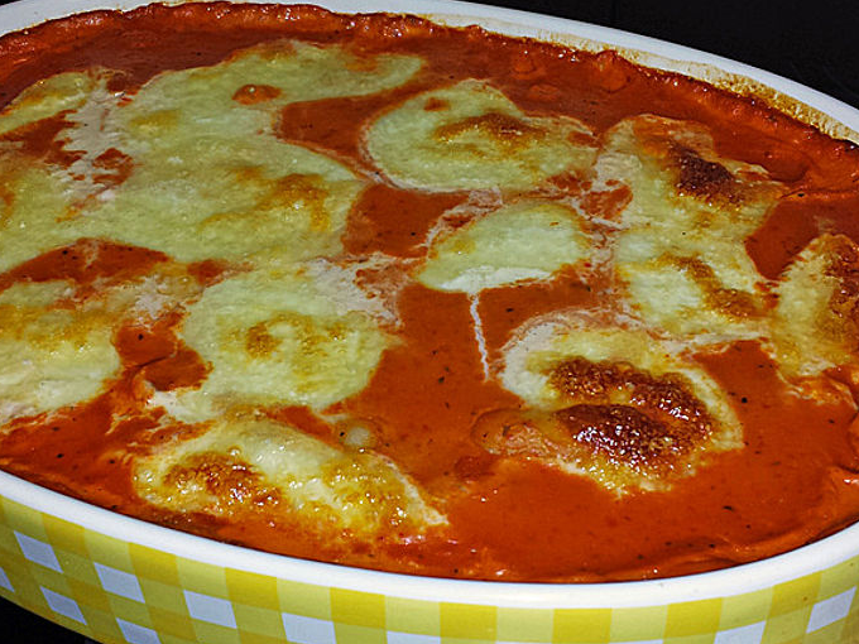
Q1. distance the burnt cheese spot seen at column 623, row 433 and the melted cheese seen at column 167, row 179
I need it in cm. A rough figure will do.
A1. 16

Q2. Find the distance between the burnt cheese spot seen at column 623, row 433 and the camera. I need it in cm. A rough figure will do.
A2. 46

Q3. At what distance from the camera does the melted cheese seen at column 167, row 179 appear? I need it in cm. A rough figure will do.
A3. 54

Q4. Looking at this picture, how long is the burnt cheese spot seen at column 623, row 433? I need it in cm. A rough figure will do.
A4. 3

